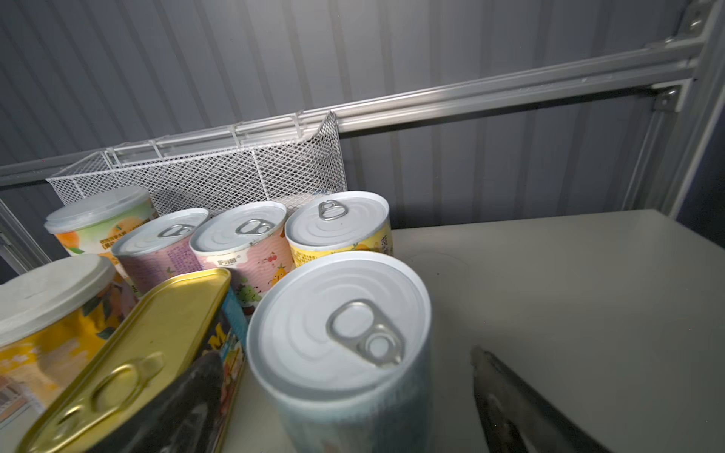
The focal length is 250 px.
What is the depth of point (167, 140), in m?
0.386
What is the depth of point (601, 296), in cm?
15.6
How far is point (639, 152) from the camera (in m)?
0.313
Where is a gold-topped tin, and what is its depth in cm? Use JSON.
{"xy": [157, 333], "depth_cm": 13.4}
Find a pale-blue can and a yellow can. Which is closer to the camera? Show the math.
Pale-blue can: at (341, 337), depth ≈ 8.9 cm
Yellow can: at (341, 231), depth ≈ 16.1 cm
Comparison: 8.9 < 16.1
Closer to the camera: pale-blue can
